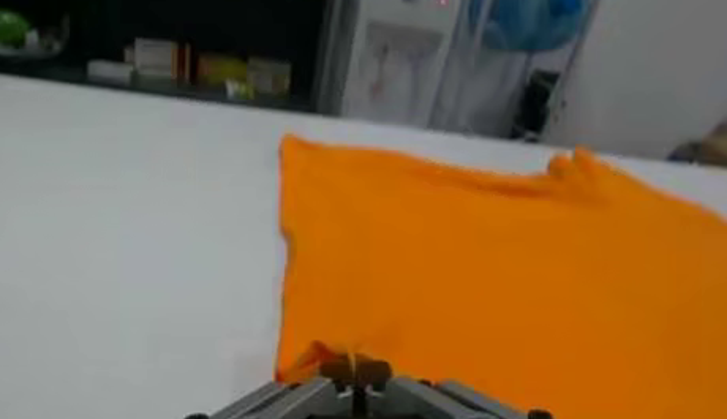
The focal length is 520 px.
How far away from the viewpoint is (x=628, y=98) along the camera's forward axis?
2.208m

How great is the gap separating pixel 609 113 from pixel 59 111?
85.66 inches

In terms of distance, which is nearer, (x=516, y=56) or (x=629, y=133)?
(x=516, y=56)

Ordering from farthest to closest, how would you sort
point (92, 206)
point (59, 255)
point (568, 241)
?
point (568, 241), point (92, 206), point (59, 255)

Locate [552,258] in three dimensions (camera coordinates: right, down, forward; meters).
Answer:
(0.163, 0.043, 0.461)

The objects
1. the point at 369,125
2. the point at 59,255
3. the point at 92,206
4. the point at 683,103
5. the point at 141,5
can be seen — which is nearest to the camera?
the point at 59,255

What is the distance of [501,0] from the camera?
1.619 metres

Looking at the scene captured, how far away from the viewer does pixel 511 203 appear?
542 mm

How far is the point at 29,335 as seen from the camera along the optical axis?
0.272 metres

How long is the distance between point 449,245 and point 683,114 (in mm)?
2269

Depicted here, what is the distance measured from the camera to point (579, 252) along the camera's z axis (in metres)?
0.479

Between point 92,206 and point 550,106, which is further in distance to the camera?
point 550,106

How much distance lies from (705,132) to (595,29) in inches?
29.59

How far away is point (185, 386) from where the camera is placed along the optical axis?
268 mm

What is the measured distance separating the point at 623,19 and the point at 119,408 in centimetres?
223.7

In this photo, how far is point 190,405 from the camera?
25.7 cm

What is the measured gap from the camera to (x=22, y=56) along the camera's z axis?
1.470m

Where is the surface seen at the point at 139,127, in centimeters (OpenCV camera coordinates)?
(-23.4, -8.5, 53.0)

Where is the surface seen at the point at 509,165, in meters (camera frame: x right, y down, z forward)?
(0.175, -0.052, 0.644)

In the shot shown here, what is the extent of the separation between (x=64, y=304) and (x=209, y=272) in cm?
9.3

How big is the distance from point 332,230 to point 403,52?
128.0cm

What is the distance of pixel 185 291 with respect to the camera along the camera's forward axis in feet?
1.087

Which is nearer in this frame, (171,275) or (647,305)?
(171,275)
